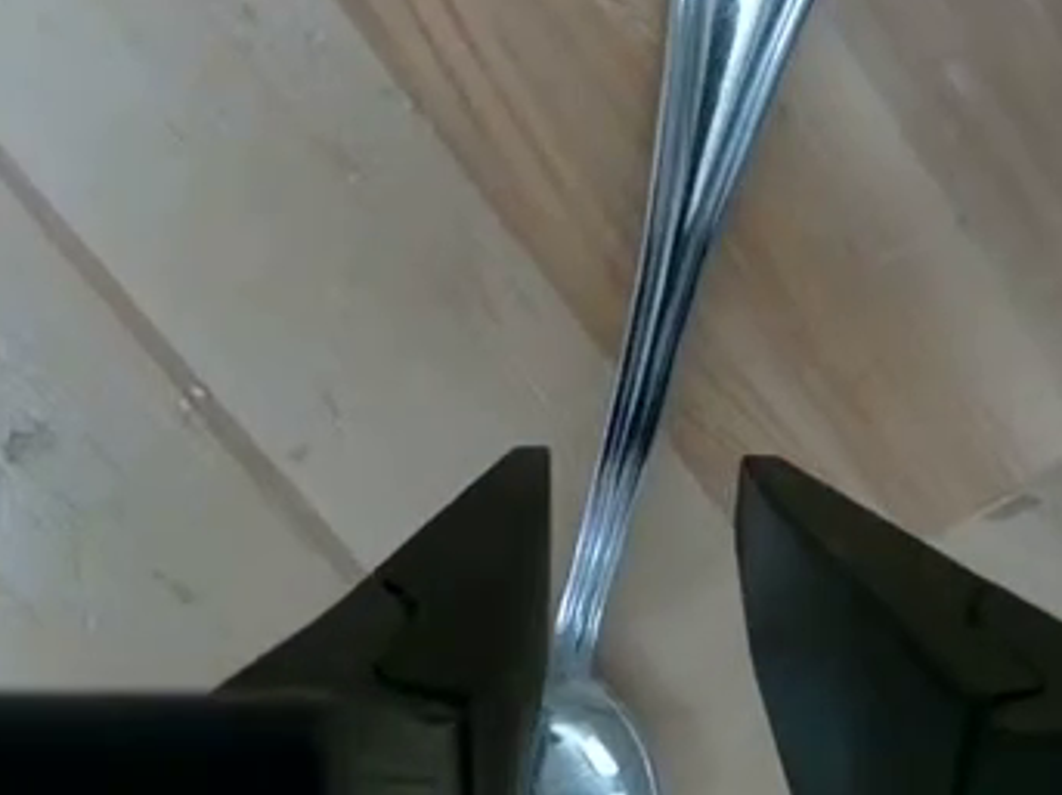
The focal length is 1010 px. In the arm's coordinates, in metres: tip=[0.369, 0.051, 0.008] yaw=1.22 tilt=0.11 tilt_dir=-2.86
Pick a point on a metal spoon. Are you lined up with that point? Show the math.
Metal spoon: at (716, 165)
Spot straight below the gripper: (652, 436)
Gap right in the image ≈ 0.007 m
Gap up in the image ≈ 0.034 m
Image right, in the arm's axes = (cos(yaw), sin(yaw)) = (cos(1.22), sin(1.22)) = (0.344, 0.939)
Image up, in the arm's axes = (-sin(yaw), cos(yaw)) = (-0.939, 0.344)
Move = gap right * image right + gap up * image up = 0.007 * (0.344, 0.939) + 0.034 * (-0.939, 0.344) = (-0.030, 0.018) m
Goal = tip + move = (0.369, 0.051) + (-0.030, 0.018) = (0.339, 0.069) m
Length of the move = sqrt((-0.030)^2 + 0.018^2) = 0.035 m
Lined up (within 0.02 m)? 0.035 >= 0.02, so no
